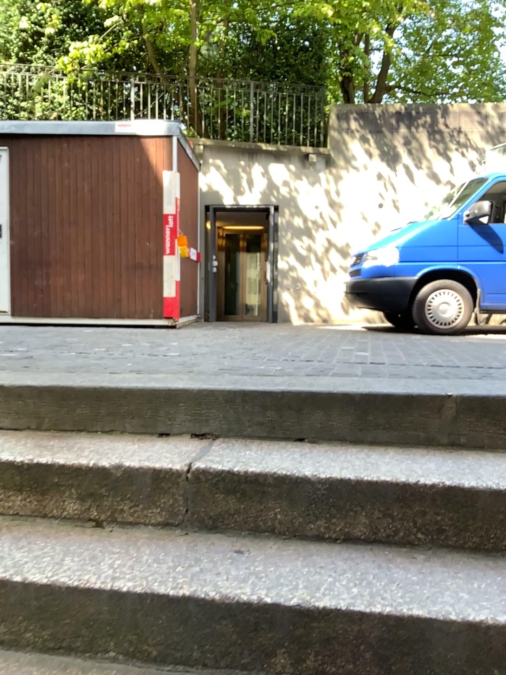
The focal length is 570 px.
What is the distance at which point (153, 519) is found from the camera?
1500mm

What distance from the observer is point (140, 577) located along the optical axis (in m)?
1.24

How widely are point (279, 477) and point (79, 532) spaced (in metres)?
0.54

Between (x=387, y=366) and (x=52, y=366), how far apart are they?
1326mm

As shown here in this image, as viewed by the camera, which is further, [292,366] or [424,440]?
[292,366]

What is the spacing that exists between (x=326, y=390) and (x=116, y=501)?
2.24 ft

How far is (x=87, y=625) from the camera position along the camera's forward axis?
3.96ft

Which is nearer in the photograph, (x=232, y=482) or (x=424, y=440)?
(x=232, y=482)

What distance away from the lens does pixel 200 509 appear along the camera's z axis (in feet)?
4.84

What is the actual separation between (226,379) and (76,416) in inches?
19.9

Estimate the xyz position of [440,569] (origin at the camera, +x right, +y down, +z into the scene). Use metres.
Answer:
(0.41, 0.52, 1.25)

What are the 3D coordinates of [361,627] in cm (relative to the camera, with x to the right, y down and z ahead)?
(21, 57, 111)

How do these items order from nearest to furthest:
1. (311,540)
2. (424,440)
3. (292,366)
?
1. (311,540)
2. (424,440)
3. (292,366)

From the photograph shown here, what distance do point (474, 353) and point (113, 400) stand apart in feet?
4.98

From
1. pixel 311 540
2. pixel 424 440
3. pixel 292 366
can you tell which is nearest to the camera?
pixel 311 540

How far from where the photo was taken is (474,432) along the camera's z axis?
1616 millimetres

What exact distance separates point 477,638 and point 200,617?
0.54 metres

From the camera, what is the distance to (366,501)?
1395mm

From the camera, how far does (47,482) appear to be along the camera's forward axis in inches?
60.7

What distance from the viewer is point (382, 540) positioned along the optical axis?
1.39 m

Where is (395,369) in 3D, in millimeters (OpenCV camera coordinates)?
(523, 125, 2100)

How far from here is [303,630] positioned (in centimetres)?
113
